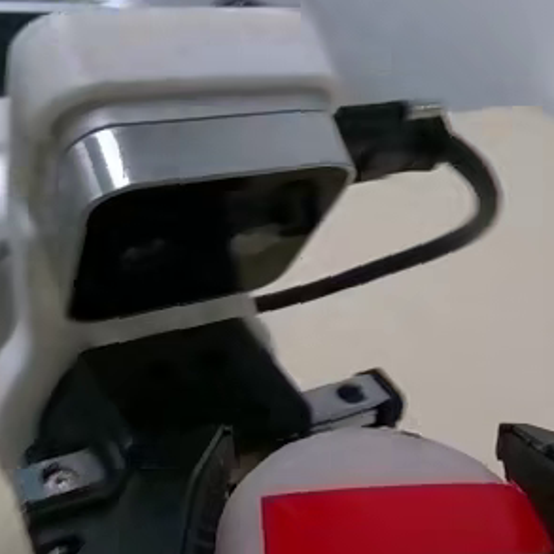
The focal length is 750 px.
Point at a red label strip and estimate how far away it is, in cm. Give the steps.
Position in the image: (466, 520)
Edges: (263, 535), (536, 515)
Apparent span = √((536 - 263)² + (535 - 515)²) = 274 px
True span ≈ 3.0 cm
Depth = focal length · true span / apparent span = 750 · 3.0 / 274 = 8.2 cm
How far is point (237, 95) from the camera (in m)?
0.110
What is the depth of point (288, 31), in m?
0.116
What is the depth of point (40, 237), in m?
0.124
